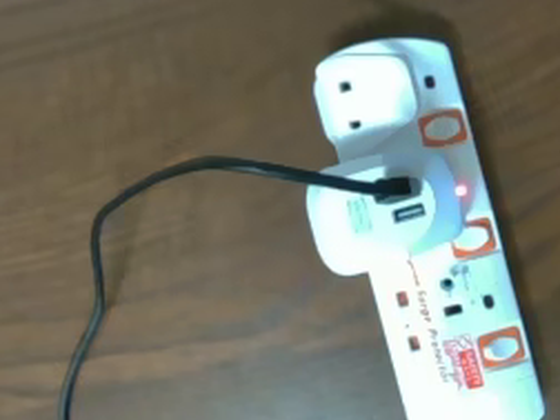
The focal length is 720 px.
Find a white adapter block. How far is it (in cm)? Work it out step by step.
Position in the image: (385, 85)
Endpoints: (336, 272), (497, 228)
Apparent span = √((497 - 336)² + (272 - 228)²) = 167 px
Physical span ≈ 8.2 cm
Distance from the camera = focal length · physical span / apparent span = 720 · 8.2 / 167 = 35.4 cm
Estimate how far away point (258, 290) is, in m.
0.39
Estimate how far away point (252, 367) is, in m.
0.40
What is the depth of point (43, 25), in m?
0.41
